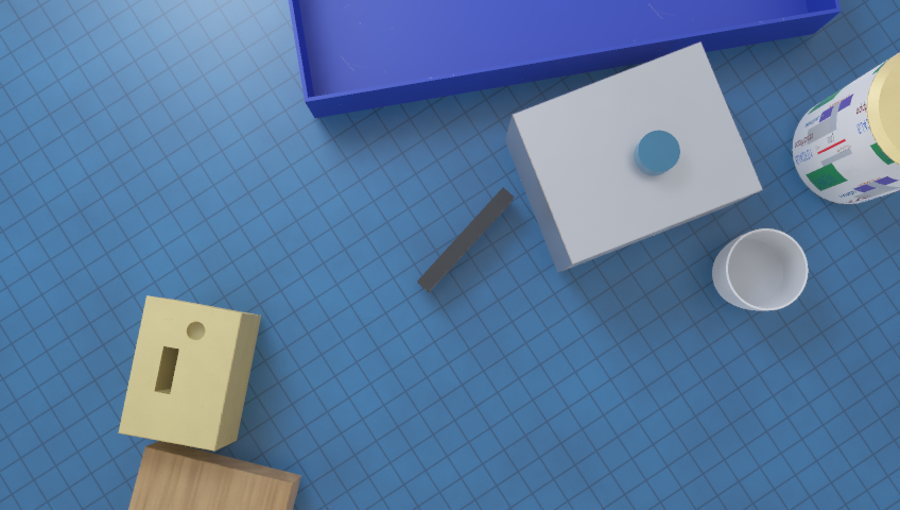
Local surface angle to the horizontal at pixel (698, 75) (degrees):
0
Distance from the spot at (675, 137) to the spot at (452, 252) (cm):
14
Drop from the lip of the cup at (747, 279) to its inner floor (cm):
3
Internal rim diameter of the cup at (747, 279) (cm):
4
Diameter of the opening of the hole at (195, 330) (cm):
1
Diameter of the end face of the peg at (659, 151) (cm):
2
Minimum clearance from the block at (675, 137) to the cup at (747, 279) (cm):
2
